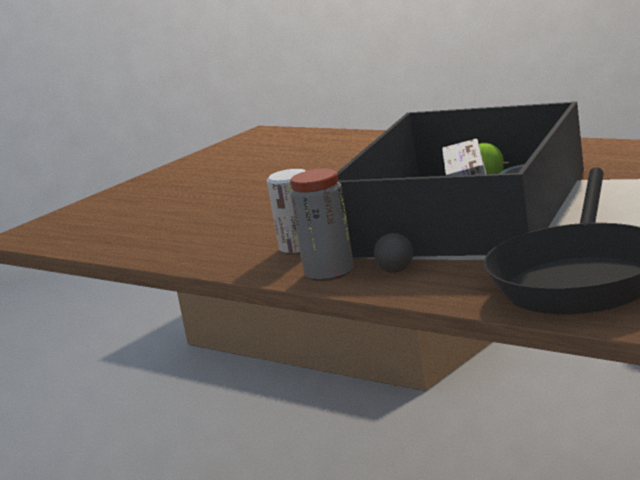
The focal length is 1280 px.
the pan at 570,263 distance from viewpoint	1.75 m
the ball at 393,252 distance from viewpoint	1.81 m
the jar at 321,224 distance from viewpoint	1.83 m
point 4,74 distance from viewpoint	4.26 m
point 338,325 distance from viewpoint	3.22 m
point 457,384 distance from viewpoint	3.12 m
